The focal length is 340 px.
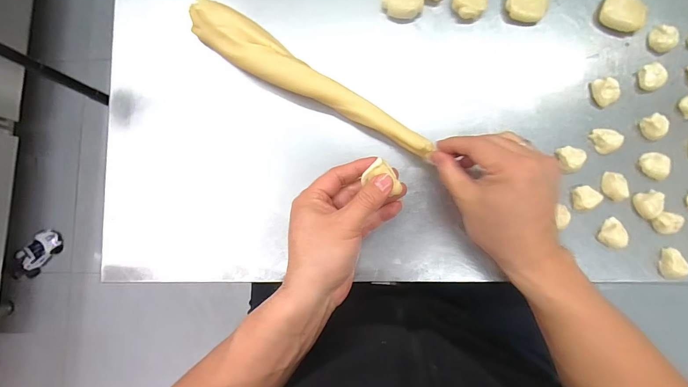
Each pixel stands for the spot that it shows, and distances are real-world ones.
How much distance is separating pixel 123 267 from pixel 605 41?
1.952ft

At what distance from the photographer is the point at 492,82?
37.9cm

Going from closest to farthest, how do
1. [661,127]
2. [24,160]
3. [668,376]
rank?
[668,376], [661,127], [24,160]

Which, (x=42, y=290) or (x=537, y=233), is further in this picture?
(x=42, y=290)

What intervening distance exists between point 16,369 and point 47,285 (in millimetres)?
272

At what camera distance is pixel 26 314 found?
3.740 ft

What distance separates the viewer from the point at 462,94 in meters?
0.378

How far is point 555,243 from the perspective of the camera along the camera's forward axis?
0.281 meters

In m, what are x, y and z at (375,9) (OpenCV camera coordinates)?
(0.037, -0.219, 0.399)

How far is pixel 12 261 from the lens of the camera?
106.7 cm

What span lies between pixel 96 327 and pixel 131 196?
1064 mm

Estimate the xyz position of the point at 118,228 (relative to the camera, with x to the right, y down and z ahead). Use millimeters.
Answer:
(-256, 40, 386)

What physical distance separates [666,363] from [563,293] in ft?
0.330

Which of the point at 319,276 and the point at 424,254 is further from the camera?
the point at 424,254

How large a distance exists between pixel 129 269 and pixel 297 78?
286mm

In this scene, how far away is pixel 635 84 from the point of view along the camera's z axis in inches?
14.59

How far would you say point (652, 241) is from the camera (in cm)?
35.3

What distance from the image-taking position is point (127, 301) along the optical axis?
1.176 meters

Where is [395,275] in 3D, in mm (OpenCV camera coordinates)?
(56, 88, 363)

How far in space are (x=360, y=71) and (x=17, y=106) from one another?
1.275 meters

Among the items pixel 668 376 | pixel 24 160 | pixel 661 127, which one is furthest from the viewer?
pixel 24 160

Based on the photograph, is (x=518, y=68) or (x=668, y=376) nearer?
(x=668, y=376)

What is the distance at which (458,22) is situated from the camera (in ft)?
1.272
